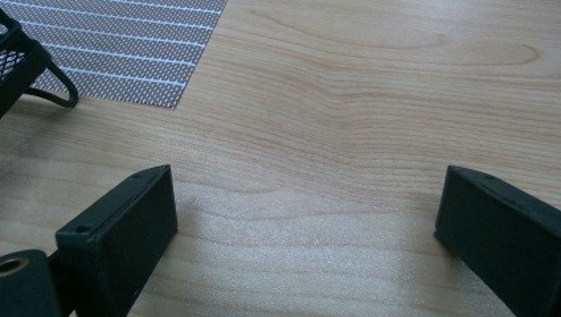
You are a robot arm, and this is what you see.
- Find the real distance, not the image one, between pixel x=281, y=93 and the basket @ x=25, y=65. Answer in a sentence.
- Measured point to point, pixel x=281, y=93 and the basket @ x=25, y=65 are 8.9 cm apart.
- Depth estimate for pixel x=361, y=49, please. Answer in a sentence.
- Pixel x=361, y=49 sits 13.6 cm from the camera.
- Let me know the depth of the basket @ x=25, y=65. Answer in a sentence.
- The picture puts the basket @ x=25, y=65 at a depth of 9.3 cm.
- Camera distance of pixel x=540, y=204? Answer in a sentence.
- The camera's distance to pixel x=540, y=204 comes out to 6.2 cm.
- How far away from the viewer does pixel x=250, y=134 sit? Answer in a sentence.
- Pixel x=250, y=134 appears at a camera distance of 11.5 cm.
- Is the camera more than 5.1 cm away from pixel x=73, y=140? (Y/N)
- Y.
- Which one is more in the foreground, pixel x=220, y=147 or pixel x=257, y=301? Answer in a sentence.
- Between pixel x=220, y=147 and pixel x=257, y=301, the one more in the foreground is pixel x=257, y=301.
